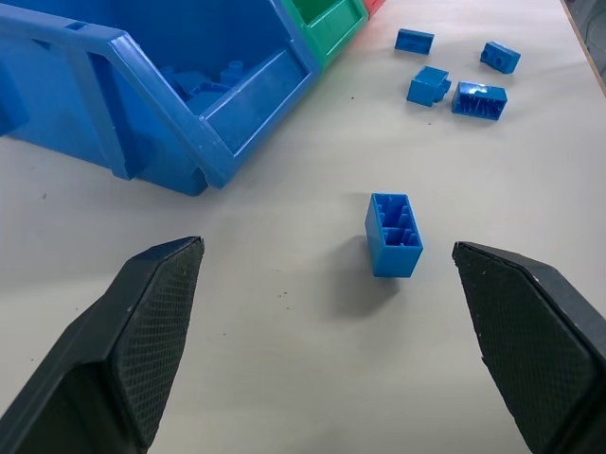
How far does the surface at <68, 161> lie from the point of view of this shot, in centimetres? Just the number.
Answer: 20.9
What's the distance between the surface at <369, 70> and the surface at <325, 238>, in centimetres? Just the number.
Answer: 20.2
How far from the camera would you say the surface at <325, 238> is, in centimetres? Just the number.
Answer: 17.8
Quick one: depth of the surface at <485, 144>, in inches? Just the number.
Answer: 9.6
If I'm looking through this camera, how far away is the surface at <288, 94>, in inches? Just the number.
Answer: 8.3
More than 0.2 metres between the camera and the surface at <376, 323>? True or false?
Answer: False.
